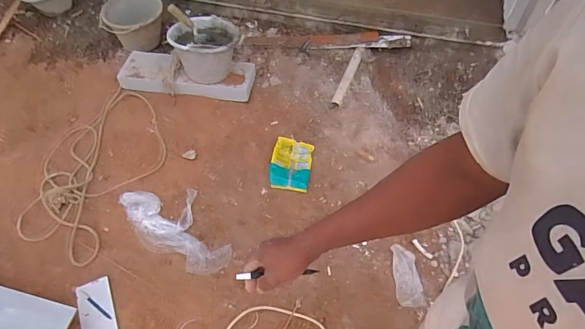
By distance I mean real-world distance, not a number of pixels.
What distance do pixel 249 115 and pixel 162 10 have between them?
780 millimetres

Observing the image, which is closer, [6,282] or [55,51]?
[6,282]

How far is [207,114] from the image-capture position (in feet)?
6.153

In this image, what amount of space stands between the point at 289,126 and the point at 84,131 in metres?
0.912

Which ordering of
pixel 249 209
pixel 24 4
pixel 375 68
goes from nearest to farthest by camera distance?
1. pixel 249 209
2. pixel 375 68
3. pixel 24 4

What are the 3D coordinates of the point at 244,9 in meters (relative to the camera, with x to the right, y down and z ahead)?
(-0.269, -0.866, 2.265)

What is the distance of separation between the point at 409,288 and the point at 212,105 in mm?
1169

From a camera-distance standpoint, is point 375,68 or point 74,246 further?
point 375,68

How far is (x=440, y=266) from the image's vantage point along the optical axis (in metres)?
1.526

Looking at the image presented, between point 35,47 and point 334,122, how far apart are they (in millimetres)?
1669

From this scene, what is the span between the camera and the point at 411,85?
204.1 cm

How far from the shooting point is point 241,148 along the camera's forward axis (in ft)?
5.768

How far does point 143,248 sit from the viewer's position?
1.466 m

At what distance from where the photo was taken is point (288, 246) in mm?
562

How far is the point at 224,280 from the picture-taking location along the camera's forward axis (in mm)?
1418

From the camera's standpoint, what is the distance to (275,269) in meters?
0.575

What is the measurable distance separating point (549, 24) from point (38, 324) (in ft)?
4.640

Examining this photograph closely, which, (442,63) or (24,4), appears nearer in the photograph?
(442,63)

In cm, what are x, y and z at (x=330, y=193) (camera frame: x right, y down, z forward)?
(15.7, 11.7, 164.8)

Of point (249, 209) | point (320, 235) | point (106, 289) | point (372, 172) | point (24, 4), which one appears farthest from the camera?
point (24, 4)

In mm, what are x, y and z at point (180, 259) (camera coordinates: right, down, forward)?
(-399, 339, 1438)

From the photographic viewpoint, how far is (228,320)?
1.318 metres

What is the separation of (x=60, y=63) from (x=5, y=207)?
899mm
